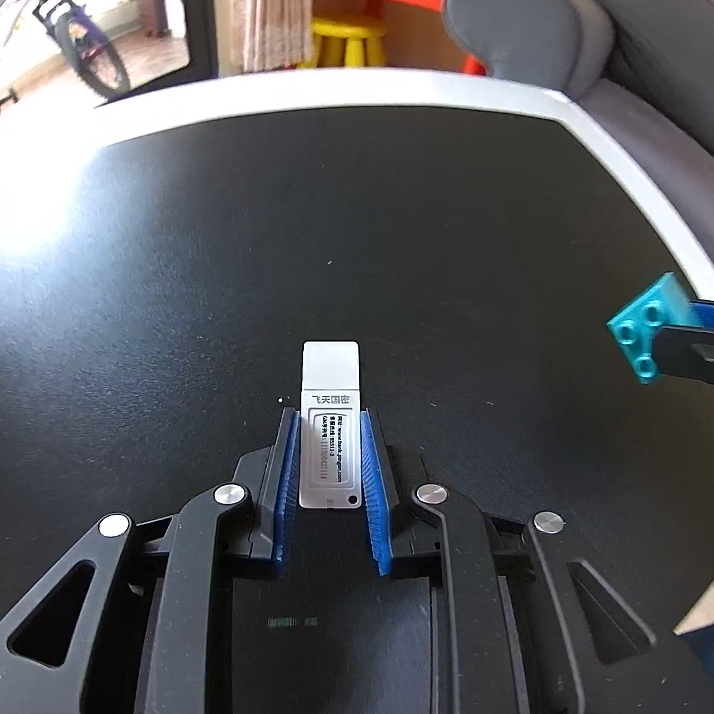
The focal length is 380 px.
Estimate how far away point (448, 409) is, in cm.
16.0
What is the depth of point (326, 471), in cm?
11.5
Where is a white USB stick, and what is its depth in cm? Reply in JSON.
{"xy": [331, 366], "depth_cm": 12.8}
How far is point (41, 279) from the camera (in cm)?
18.7
